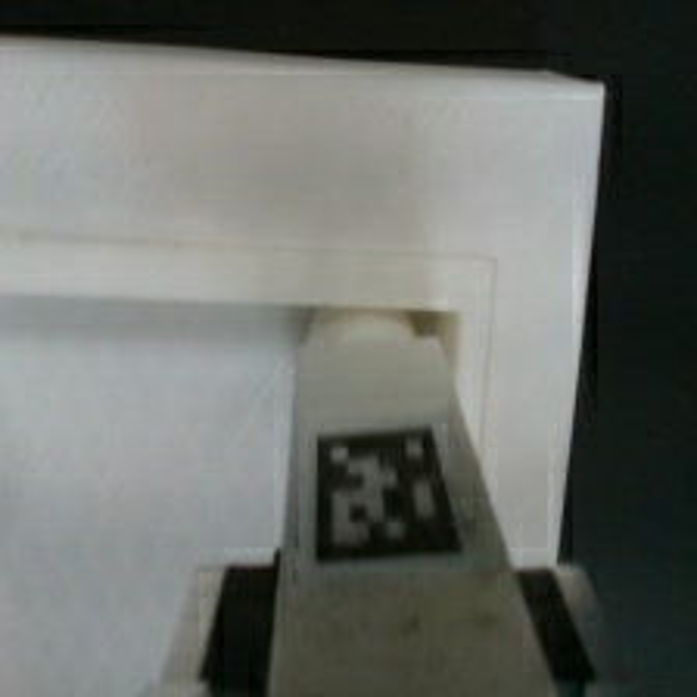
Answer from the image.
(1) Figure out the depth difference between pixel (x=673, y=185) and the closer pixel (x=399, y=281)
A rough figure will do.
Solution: 3 cm.
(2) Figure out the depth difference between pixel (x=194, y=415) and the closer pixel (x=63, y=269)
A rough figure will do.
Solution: 3 cm.
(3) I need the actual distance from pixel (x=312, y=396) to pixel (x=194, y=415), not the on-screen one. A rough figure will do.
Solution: I get 6 cm.
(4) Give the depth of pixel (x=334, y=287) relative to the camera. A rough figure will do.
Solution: Roughly 10 cm from the viewpoint.
